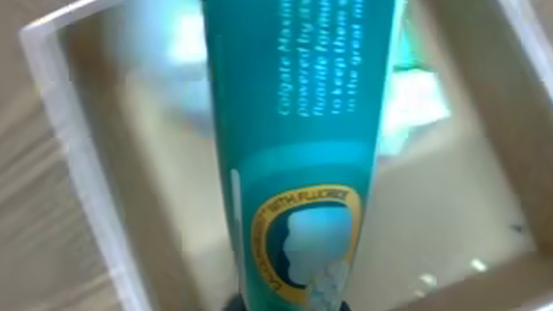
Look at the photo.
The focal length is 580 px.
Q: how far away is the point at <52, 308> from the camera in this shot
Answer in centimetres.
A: Approximately 33.0 cm.
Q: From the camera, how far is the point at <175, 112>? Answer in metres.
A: Approximately 0.332 m.
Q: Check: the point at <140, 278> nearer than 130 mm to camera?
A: No.
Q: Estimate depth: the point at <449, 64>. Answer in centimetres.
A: Approximately 32.3 cm.
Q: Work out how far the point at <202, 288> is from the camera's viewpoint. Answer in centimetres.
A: Approximately 32.4 cm.
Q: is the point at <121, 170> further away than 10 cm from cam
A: Yes.
